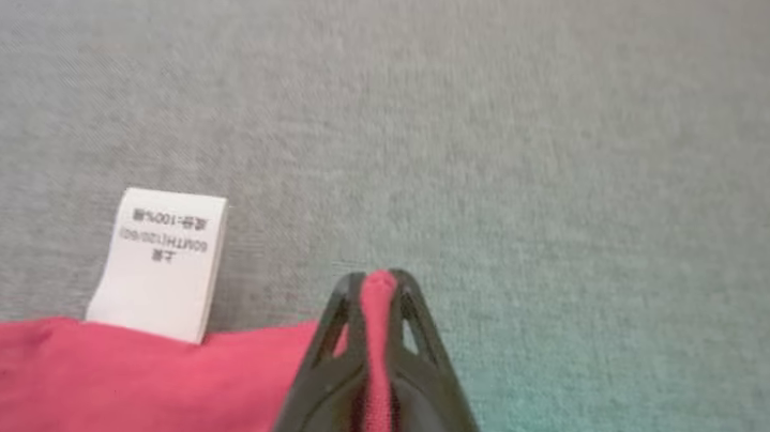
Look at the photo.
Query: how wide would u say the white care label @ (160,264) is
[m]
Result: 0.025 meters.
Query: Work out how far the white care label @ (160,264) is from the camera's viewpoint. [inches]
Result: 4.6 inches.
